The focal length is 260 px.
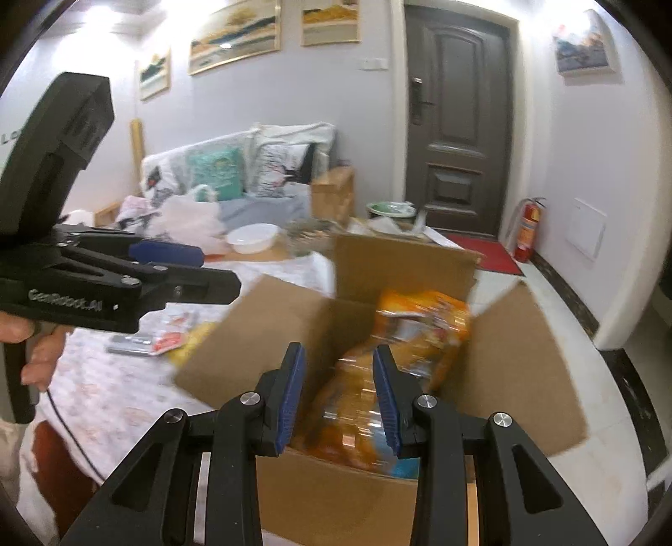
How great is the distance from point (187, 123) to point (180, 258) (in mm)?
2184

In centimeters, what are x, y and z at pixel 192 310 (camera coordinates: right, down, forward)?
(-26.1, 4.4, 42.2)

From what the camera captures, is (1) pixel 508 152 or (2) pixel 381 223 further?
(1) pixel 508 152

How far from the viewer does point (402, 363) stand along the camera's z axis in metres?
0.18

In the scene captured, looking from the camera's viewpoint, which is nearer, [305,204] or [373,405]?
[373,405]

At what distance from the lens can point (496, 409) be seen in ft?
0.41

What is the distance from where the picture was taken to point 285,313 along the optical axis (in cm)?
22.5

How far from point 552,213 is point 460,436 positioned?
6.415 ft

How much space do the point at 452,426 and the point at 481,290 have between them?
146.2 centimetres

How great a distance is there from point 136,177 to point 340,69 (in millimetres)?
2007

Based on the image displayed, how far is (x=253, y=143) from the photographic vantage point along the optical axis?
150.3 cm

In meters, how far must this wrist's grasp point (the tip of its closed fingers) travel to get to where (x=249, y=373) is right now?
0.08

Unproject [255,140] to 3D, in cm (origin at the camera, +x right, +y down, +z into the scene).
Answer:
(-54.2, -98.4, 149.7)

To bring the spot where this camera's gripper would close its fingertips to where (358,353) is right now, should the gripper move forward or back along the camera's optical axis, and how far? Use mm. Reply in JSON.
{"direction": "forward", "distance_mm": 61}

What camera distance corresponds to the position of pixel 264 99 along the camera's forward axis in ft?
4.68

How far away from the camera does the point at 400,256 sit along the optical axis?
0.675 feet

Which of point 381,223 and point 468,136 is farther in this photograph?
point 468,136

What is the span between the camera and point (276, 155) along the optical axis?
147.3 cm

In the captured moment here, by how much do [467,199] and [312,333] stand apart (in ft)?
6.81

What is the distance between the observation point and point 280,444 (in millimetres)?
68

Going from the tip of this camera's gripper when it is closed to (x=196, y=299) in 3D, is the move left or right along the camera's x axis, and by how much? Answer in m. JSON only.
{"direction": "left", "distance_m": 0.074}

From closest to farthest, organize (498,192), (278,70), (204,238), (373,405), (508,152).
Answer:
(373,405) → (204,238) → (278,70) → (508,152) → (498,192)

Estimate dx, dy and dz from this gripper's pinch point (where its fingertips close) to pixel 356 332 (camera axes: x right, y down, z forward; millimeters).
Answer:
(20, 9, 122)

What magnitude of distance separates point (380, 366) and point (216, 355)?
0.425ft

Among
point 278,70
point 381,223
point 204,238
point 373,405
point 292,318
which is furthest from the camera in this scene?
point 278,70

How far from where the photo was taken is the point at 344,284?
0.24m

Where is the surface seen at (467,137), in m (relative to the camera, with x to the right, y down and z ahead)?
(1.009, -1.137, 1.547)
